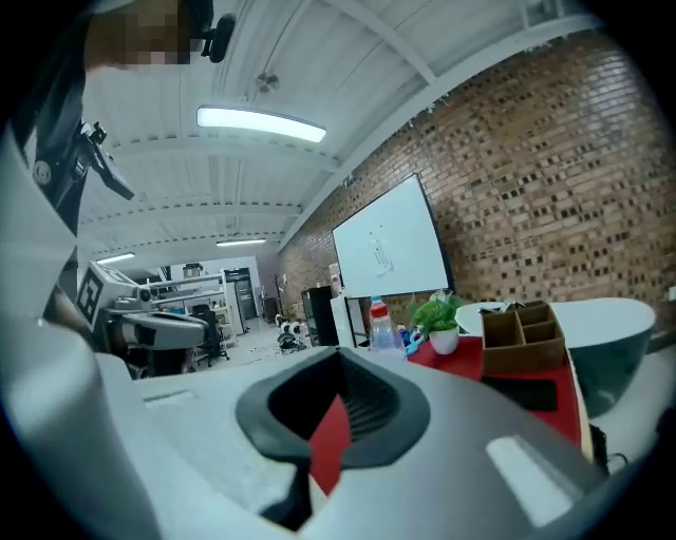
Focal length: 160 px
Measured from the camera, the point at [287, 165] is 2.181 meters away.
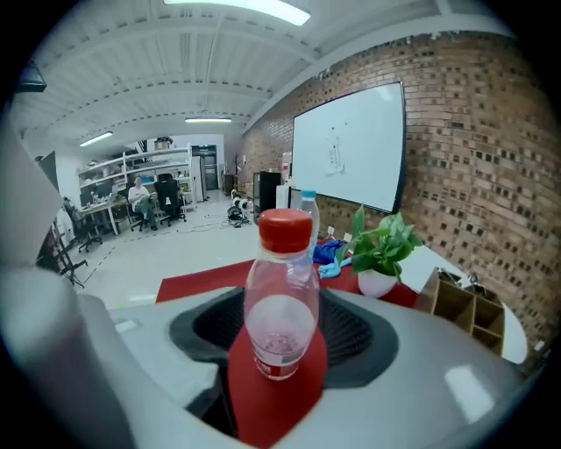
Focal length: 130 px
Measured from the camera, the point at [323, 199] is 1.639 meters away.
